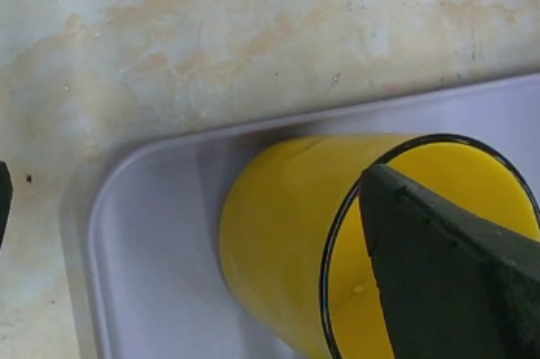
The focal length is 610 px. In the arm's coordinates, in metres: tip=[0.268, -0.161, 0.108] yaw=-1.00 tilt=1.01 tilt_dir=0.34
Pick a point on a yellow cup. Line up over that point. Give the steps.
Yellow cup: pixel (291, 206)
Spot straight below the gripper: (111, 175)
Offset right in the picture ≈ 0.050 m
Offset up in the picture ≈ -0.011 m
Picture right, in the arm's axes = (cos(yaw), sin(yaw)) = (cos(-1.00), sin(-1.00)) = (0.540, -0.841)
Picture up, in the arm's axes = (-sin(yaw), cos(yaw)) = (0.841, 0.540)
Move = offset right × picture right + offset up × picture up = 0.050 × (0.540, -0.841) + (-0.011) × (0.841, 0.540) = (0.018, -0.048) m
Target = tip + move = (0.268, -0.161) + (0.018, -0.048) = (0.286, -0.209) m
Length of the move = √(0.018² + (-0.048)²) = 0.051 m
Lined up already (within 0.02 m)? 0.051 ≥ 0.02, so no
